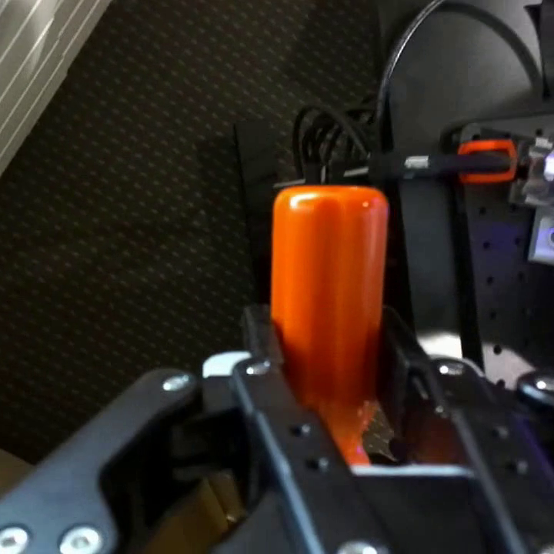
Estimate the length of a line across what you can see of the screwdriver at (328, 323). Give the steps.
True span ≈ 2.8 cm
Opposite edges: (272, 320), (380, 327)
Span in the image = sqrt((380 - 272)^2 + (327 - 320)^2) = 108 px
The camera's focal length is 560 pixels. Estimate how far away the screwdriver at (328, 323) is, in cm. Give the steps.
Distance = focal length * true span / span in the image = 560 * 2.8 / 108 = 14.5 cm
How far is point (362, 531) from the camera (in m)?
0.072
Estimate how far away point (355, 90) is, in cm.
116.5
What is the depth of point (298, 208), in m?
0.141
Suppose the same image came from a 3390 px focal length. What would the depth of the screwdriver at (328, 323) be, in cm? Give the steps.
Distance = focal length * true span / span in the image = 3390 * 2.8 / 108 = 87.9 cm
